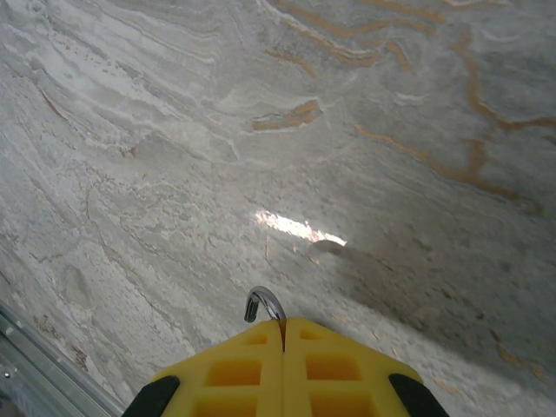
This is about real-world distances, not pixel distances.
For the log: distance between the point at (327, 93) and the point at (246, 189)?
It comes to 4.2cm.
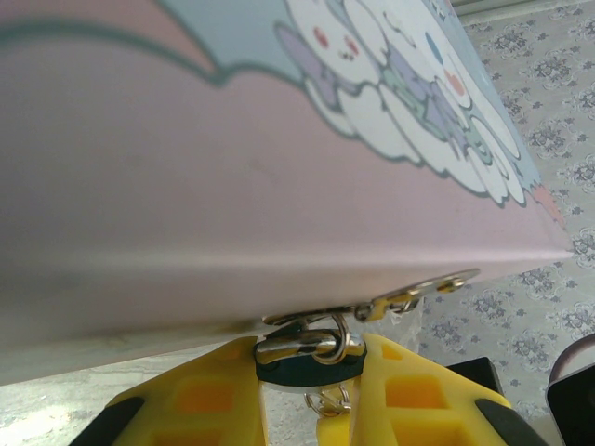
For the log: distance between the point at (197, 321) and the point at (384, 388)?
It comes to 3.7cm.
